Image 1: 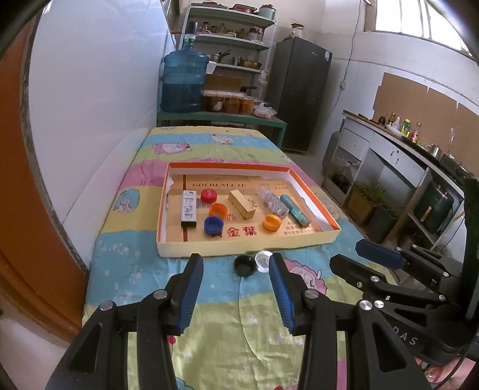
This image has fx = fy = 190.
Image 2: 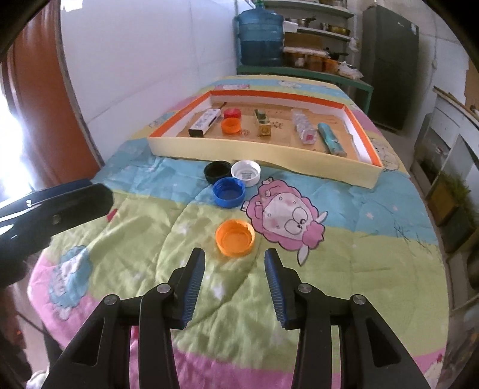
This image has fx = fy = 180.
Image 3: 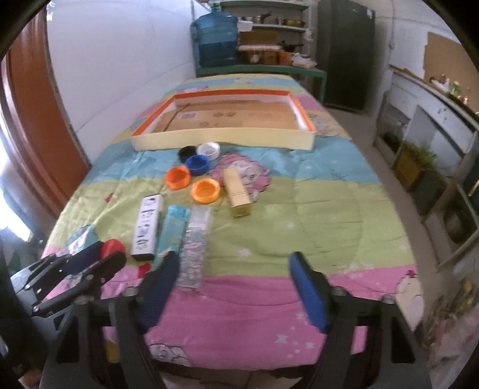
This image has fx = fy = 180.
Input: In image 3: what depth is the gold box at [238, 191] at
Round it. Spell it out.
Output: Seven inches
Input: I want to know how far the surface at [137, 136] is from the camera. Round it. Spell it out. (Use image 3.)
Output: Ten inches
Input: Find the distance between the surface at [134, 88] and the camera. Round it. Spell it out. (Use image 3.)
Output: Fifteen inches
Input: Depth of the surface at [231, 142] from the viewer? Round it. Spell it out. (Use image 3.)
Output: Ten inches
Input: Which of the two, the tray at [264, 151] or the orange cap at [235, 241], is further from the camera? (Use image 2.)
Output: The tray
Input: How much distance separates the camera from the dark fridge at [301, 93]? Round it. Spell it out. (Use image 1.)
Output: Seventy-five inches
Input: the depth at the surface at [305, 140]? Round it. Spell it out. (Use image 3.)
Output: Ten inches
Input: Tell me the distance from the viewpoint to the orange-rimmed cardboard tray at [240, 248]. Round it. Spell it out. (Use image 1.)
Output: Ten inches
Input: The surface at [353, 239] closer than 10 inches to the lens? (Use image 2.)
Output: Yes
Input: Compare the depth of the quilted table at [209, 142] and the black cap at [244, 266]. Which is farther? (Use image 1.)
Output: The quilted table
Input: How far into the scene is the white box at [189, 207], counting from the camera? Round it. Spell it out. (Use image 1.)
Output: Twelve inches
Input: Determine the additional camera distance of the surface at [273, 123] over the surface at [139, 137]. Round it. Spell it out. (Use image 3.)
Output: Two inches
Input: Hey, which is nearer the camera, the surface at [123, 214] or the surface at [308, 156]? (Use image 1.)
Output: The surface at [123, 214]
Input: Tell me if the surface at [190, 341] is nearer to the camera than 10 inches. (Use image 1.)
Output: Yes
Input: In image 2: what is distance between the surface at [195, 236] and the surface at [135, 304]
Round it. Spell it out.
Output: Four inches
